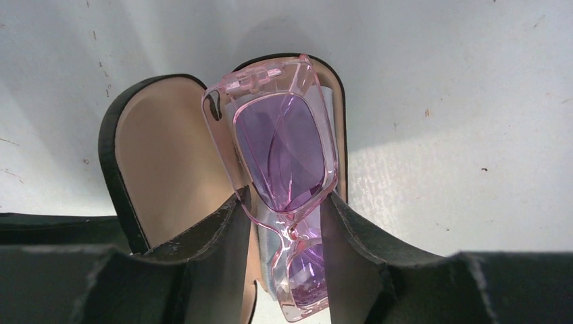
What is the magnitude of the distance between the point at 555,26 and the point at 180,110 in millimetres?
170

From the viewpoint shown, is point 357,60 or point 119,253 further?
point 357,60

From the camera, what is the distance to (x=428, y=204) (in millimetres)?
171

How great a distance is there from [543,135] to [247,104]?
0.480 feet

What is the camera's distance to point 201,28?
0.15 metres

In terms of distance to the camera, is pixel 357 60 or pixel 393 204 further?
pixel 393 204

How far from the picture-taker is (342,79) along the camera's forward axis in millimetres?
147

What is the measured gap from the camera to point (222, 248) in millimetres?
75

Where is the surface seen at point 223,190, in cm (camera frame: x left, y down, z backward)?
(3.7, 1.6, -16.7)

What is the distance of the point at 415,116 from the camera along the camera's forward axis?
149mm

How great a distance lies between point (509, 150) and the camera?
0.15m

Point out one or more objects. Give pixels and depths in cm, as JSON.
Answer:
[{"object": "open case", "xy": [162, 148], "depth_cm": 13.0}]

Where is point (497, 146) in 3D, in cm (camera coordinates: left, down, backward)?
(-10.8, -0.8, -14.9)

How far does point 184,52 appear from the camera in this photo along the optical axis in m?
0.15

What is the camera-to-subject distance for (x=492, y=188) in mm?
160

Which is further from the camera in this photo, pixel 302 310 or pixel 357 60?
pixel 302 310

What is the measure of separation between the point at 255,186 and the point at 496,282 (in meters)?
0.12

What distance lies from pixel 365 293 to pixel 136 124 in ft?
0.34
